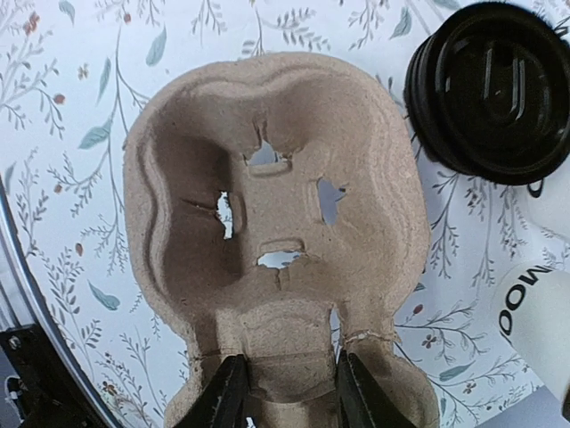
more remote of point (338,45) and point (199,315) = point (338,45)
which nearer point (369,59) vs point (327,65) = point (327,65)
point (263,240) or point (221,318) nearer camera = point (221,318)
